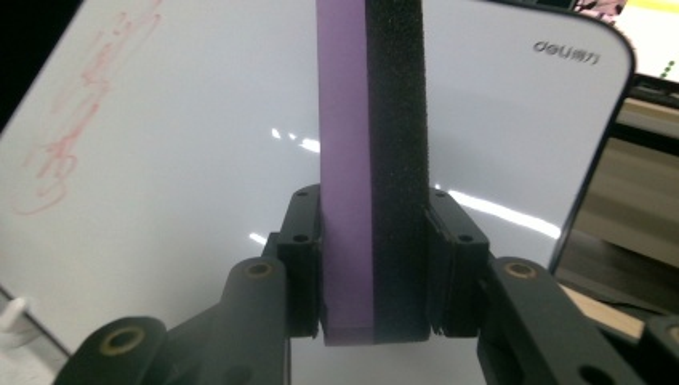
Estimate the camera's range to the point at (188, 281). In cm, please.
Maybe 19.9 centimeters.
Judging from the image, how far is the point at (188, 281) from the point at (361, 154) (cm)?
Best guess: 15.8 centimeters.
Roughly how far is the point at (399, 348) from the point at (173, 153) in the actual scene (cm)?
The distance is about 18.1 centimeters.
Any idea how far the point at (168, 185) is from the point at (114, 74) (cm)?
approx 11.6 centimeters
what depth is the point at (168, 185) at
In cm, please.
Roughly 22.1 centimeters.
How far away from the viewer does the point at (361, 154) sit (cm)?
It's 8.5 centimeters away.
